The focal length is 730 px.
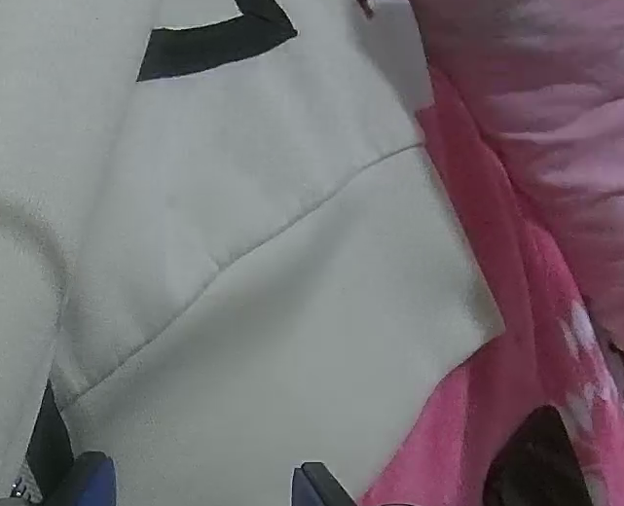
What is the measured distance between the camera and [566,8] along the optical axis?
0.348 meters

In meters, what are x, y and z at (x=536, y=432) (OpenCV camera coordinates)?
(0.108, 0.082, 0.325)

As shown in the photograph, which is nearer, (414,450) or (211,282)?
(211,282)

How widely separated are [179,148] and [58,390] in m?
0.075

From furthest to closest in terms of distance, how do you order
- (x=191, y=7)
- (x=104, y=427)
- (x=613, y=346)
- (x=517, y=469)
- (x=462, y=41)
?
(x=613, y=346)
(x=462, y=41)
(x=517, y=469)
(x=191, y=7)
(x=104, y=427)

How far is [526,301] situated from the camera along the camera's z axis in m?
0.351

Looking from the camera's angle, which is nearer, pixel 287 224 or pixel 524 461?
pixel 287 224

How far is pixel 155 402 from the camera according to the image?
0.531ft

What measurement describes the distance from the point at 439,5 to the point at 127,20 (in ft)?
0.760

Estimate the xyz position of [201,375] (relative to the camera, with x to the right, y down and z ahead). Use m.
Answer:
(-0.027, 0.030, 0.174)

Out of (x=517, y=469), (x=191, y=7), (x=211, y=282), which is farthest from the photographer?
(x=517, y=469)

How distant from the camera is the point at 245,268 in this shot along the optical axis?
0.193 meters

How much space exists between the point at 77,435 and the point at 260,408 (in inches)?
2.15

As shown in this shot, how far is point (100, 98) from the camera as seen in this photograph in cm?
16.6

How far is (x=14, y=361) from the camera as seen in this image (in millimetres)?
134

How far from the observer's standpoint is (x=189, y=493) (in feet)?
0.531

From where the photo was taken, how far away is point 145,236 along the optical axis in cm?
17.3

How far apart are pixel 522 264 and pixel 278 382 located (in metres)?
0.206

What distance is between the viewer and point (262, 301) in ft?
0.639

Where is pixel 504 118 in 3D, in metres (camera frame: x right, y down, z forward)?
(0.107, -0.074, 0.388)

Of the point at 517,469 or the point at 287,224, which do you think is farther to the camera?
the point at 517,469

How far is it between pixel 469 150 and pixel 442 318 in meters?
0.138

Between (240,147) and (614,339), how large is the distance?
329mm
